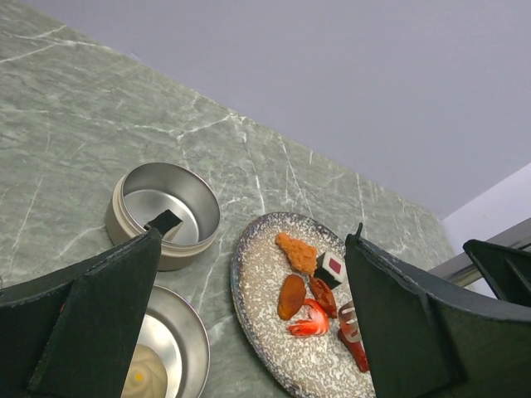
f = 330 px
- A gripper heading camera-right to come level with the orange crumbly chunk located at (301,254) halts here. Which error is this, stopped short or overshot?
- stopped short
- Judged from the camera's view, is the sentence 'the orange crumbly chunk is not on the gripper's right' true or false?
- false
